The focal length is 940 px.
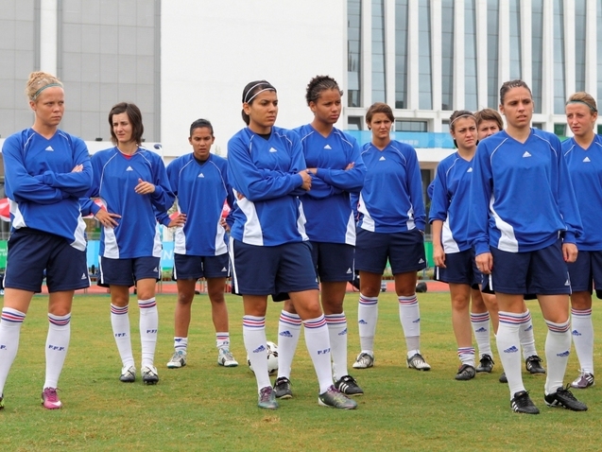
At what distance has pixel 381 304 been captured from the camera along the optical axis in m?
19.7

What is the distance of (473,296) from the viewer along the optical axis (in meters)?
9.08

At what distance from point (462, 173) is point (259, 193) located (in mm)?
2719

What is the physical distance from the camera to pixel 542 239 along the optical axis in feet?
21.0

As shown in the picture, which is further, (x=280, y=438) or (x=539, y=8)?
(x=539, y=8)

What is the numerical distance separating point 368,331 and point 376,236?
101 centimetres

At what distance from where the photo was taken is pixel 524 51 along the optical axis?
61844 millimetres

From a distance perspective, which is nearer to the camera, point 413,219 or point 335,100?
point 335,100

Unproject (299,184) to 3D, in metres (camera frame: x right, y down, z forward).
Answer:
(-0.01, -0.29, 6.64)

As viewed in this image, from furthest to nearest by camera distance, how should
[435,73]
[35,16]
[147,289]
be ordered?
[435,73] → [35,16] → [147,289]

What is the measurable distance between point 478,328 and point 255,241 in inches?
126

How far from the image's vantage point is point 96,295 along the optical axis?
23.7 metres

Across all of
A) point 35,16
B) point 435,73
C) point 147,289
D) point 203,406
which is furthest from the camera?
point 435,73

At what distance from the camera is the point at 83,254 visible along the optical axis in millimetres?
7000

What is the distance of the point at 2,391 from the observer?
6.80 meters

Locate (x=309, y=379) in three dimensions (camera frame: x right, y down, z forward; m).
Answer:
(0.07, 1.35, 8.25)

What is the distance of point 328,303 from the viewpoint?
7508 mm

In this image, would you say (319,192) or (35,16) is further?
(35,16)

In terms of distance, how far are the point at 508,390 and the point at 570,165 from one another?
1.92 meters

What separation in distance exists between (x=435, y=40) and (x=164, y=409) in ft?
184

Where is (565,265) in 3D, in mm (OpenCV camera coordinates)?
(1836, 272, 6512)

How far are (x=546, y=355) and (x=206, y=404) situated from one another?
8.21 ft

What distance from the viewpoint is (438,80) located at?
60.9 meters
